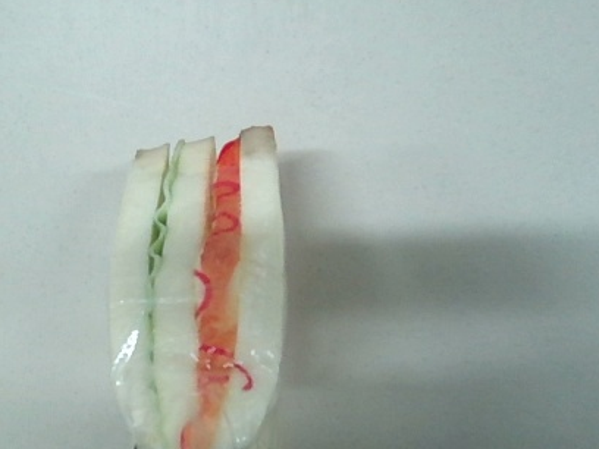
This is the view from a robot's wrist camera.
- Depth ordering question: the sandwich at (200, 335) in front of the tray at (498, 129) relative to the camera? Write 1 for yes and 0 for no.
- 1
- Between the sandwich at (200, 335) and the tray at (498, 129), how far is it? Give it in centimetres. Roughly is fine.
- 15 centimetres
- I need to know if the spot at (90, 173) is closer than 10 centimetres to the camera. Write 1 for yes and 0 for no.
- 0
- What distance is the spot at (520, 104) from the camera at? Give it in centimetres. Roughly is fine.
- 23 centimetres
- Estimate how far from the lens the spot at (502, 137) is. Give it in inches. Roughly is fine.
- 9 inches
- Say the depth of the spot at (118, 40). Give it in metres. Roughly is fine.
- 0.22 metres
